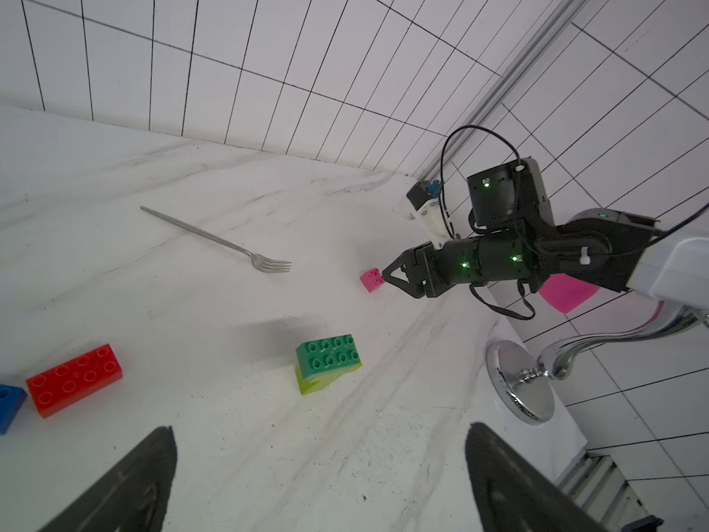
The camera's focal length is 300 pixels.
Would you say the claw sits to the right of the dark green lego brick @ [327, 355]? No.
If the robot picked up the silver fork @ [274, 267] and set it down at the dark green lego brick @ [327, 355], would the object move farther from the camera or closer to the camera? Closer.
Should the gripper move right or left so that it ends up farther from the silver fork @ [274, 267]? Right.
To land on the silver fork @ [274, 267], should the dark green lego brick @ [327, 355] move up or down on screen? Up.
